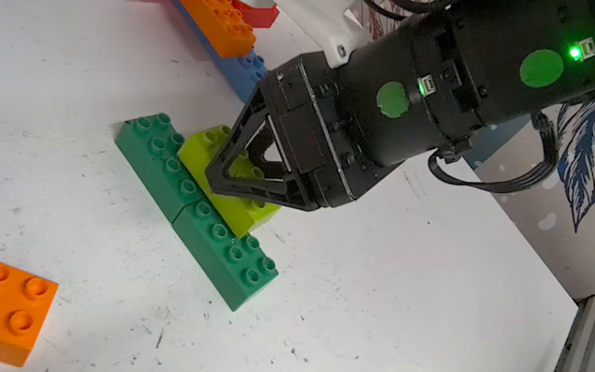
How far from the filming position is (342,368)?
0.323 m

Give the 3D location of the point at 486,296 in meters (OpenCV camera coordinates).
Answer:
(0.188, 0.103, 0.487)

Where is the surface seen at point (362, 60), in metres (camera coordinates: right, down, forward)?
(0.031, -0.055, 0.233)

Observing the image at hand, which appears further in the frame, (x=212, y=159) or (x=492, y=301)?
(x=492, y=301)

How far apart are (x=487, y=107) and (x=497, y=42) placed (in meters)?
0.025

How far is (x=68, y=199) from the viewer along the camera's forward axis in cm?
27.7

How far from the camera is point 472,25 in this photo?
200mm

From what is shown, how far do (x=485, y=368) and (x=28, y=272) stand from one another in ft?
1.170

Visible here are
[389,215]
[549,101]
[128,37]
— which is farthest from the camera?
[389,215]

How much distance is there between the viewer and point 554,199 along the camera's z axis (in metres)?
0.656

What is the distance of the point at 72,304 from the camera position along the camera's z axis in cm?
24.5

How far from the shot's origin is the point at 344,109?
9.30 inches

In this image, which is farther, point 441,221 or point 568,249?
point 568,249

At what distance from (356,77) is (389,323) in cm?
21.1

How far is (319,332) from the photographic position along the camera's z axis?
330 mm

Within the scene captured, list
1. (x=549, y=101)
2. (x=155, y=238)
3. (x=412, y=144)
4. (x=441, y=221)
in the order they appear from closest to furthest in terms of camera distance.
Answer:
1. (x=549, y=101)
2. (x=412, y=144)
3. (x=155, y=238)
4. (x=441, y=221)

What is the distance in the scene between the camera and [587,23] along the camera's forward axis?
7.09 inches

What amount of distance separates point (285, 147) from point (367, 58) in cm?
5.5

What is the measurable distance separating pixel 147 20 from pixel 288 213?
0.192 m

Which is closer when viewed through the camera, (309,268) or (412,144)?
(412,144)

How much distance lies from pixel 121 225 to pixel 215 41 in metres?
0.186

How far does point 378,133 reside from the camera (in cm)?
23.1

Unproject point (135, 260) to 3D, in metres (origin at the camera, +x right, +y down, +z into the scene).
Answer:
(-0.092, 0.039, 0.280)
